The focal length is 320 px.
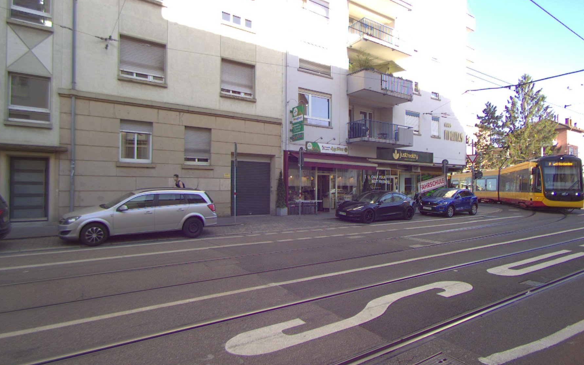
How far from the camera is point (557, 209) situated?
1957 centimetres

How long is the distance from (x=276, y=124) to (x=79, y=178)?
8.84 metres

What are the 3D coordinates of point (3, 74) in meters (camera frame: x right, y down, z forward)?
(-9.64, -3.48, 10.82)

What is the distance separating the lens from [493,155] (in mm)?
58852

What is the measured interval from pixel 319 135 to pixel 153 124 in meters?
8.23

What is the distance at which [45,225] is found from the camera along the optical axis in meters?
10.9

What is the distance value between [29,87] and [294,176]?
12449mm

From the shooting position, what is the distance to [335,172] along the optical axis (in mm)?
19578

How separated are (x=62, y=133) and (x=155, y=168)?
3311 millimetres

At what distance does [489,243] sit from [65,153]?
13.9m

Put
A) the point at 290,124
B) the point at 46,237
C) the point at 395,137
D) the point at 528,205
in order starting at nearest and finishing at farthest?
the point at 46,237
the point at 290,124
the point at 395,137
the point at 528,205

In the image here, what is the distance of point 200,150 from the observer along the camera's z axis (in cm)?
1459

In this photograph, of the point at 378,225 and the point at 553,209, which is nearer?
the point at 378,225

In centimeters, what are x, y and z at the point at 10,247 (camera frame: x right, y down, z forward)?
(-706, 157, 815)

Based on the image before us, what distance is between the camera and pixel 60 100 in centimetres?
1162

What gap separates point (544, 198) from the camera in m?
19.6

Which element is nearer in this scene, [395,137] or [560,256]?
[560,256]

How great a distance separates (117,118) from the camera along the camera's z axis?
12638mm

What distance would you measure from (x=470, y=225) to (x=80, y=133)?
48.7ft

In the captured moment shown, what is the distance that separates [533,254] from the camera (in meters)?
6.86

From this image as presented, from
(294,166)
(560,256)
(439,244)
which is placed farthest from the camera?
(294,166)

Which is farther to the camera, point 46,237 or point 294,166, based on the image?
point 294,166

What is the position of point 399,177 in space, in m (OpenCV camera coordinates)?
(8.26, -0.36, 24.53)
